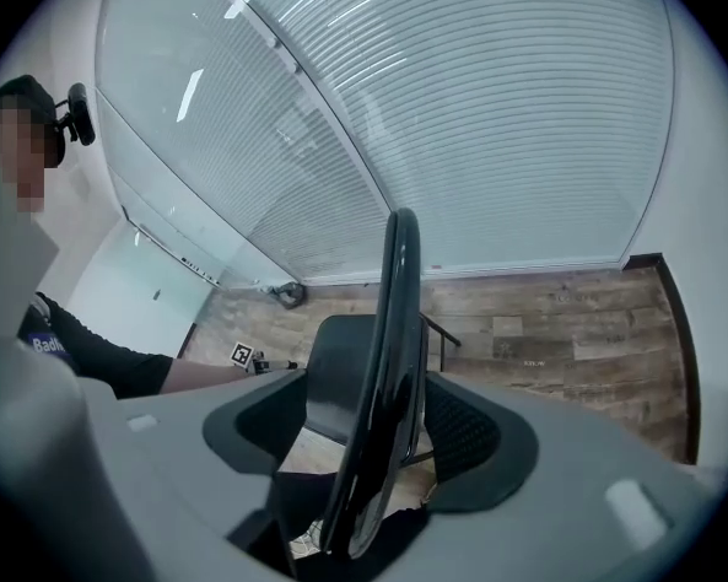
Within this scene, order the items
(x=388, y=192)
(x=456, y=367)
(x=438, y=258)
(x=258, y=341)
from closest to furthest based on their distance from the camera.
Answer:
(x=388, y=192) < (x=456, y=367) < (x=438, y=258) < (x=258, y=341)

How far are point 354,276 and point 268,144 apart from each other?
93.5cm

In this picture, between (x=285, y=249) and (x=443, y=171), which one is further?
(x=285, y=249)

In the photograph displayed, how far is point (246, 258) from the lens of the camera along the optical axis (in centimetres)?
155.4

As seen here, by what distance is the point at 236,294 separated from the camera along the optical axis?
2.49 metres

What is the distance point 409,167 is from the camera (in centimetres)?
55.0

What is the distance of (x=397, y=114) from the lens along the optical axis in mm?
408

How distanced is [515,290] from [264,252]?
1.69m

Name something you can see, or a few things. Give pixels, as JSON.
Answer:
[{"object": "backrest", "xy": [386, 375]}]

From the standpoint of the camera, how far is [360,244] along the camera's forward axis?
1.00 metres

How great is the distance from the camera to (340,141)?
0.53 meters

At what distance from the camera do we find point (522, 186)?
17.87 inches

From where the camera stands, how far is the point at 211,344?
2133 mm

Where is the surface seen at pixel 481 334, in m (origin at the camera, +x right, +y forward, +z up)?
(0.532, 0.747, -0.201)

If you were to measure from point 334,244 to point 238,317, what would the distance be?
1804 mm

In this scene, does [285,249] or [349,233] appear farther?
[285,249]

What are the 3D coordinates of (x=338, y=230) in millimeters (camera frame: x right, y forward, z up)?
(-137, 943, 321)

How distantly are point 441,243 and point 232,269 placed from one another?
7.319 feet
